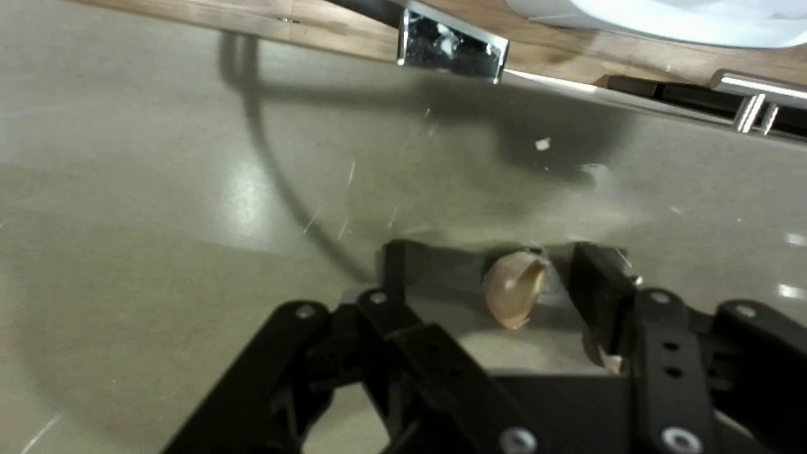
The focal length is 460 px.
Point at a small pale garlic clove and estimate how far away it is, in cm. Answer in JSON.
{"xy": [513, 290], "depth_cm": 16.1}
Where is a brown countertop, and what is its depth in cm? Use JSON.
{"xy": [158, 208], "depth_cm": 16.7}
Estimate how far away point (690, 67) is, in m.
0.986
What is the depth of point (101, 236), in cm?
17.2
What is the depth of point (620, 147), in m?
0.150
